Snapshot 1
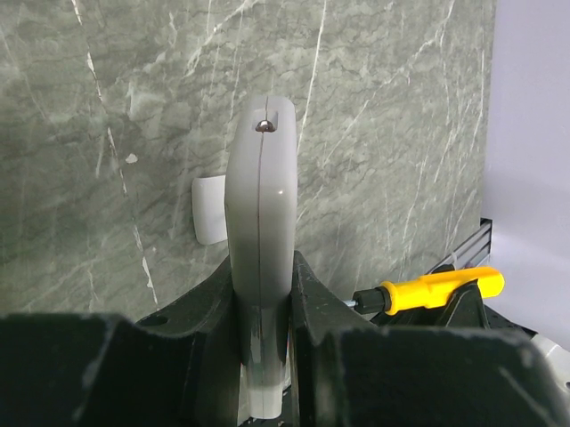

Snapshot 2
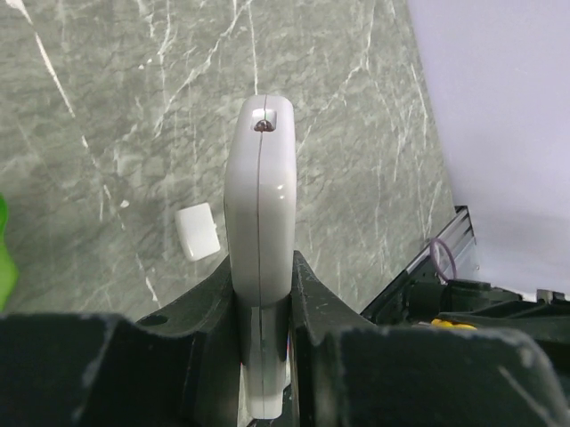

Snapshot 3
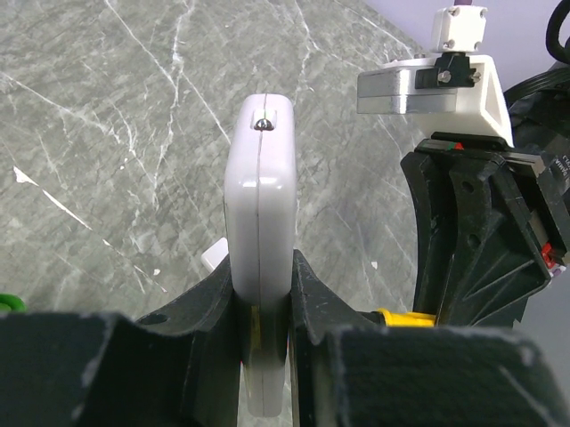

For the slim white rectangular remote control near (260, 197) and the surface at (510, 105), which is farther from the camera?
the surface at (510, 105)
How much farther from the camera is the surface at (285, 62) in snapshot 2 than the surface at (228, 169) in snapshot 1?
333 millimeters
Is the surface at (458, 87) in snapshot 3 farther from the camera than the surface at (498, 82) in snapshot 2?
no
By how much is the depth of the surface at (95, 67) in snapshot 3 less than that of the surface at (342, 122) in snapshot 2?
69 millimeters
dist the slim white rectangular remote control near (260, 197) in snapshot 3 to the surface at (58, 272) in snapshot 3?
approx. 317 millimeters
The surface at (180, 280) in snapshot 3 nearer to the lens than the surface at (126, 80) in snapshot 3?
yes
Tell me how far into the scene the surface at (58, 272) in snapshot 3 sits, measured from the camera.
approx. 315 millimeters
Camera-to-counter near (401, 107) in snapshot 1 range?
approx. 403 millimeters
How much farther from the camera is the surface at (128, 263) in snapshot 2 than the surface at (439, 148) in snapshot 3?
87 millimeters
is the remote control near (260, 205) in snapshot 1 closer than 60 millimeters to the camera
no
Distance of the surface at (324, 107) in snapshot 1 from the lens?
approx. 317 millimeters
